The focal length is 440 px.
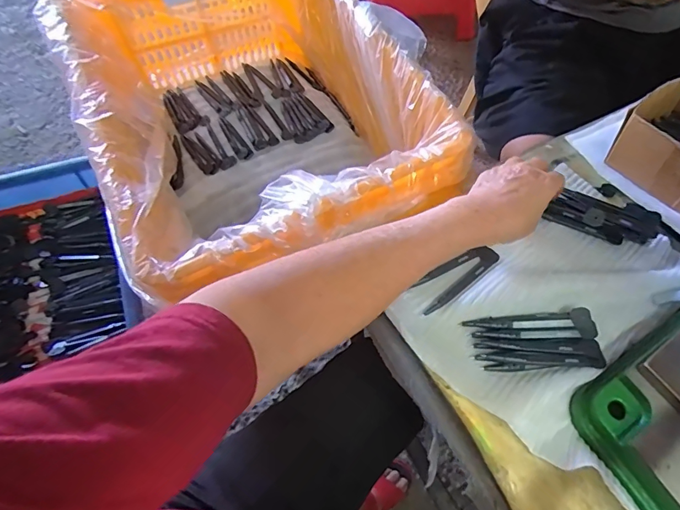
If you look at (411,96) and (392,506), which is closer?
(411,96)

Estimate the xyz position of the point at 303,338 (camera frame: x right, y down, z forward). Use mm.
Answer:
(-21, 53, 290)

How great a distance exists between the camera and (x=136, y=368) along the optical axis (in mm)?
225

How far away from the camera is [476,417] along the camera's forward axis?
1.092 feet

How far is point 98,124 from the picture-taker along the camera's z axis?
0.464 m

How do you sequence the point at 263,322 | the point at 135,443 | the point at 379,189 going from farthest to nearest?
1. the point at 379,189
2. the point at 263,322
3. the point at 135,443

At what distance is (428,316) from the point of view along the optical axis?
1.243 ft

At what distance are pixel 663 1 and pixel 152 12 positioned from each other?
76.2 centimetres

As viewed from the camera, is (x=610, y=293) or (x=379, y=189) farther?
(x=379, y=189)

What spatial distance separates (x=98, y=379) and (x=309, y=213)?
22.2 cm

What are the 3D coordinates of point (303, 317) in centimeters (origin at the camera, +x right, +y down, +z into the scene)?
(-2.1, 3.9, 28.1)

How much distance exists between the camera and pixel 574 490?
308 millimetres

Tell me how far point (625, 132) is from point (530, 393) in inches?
11.19

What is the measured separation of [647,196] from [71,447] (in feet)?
1.636

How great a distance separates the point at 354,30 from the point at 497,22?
0.359 metres

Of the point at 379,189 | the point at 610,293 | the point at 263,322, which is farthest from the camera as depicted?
the point at 379,189

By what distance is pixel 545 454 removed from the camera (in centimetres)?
31.8

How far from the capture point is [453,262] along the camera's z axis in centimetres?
40.5

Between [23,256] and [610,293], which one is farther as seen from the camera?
[23,256]

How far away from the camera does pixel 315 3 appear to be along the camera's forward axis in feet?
2.072

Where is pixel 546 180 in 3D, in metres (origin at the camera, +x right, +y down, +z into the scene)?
(0.181, -0.065, 0.363)

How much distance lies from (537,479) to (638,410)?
91 mm

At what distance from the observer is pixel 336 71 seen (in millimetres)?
686
